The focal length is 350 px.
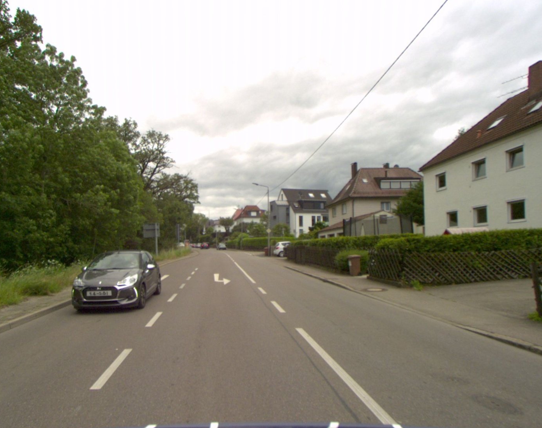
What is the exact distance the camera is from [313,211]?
79997 mm

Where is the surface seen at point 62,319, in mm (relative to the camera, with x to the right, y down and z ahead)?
(-5065, 2514, 7662)

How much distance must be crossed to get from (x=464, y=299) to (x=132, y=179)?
24.3 m

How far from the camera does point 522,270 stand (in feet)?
41.3

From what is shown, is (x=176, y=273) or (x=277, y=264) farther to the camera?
(x=277, y=264)

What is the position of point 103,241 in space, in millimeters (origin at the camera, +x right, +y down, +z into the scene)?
(-13822, 2225, 27015)

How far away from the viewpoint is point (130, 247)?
40320mm

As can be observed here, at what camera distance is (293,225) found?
7902 cm

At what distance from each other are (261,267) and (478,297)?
14422 mm

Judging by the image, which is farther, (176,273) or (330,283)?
(176,273)

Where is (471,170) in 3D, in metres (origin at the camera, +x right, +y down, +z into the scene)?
(12.13, -2.60, 24.98)

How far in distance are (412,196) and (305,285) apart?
23804 mm

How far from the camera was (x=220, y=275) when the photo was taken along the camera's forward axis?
1814 cm

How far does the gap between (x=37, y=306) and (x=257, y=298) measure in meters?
6.17

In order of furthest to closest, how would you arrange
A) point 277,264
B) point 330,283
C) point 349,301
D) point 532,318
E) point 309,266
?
1. point 277,264
2. point 309,266
3. point 330,283
4. point 349,301
5. point 532,318

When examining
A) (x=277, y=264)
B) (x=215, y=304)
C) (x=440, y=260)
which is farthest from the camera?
(x=277, y=264)

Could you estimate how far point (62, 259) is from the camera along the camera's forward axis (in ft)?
74.8

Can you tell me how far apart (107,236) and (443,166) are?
2770 cm

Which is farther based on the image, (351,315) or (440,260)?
(440,260)

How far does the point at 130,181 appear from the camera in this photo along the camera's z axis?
27.3 metres

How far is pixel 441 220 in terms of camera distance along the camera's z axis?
27.7 m

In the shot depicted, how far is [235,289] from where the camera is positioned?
12354 millimetres

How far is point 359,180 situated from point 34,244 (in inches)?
1499
